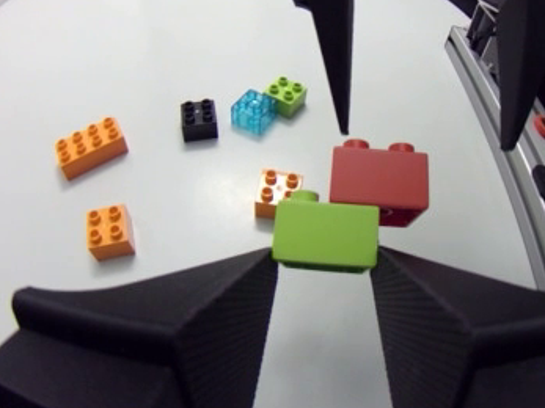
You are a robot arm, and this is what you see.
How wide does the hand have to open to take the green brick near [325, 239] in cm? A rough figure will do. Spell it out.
two centimetres
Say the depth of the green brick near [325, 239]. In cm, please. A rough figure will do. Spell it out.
eleven centimetres
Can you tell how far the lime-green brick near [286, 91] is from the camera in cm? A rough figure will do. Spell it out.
thirty-three centimetres
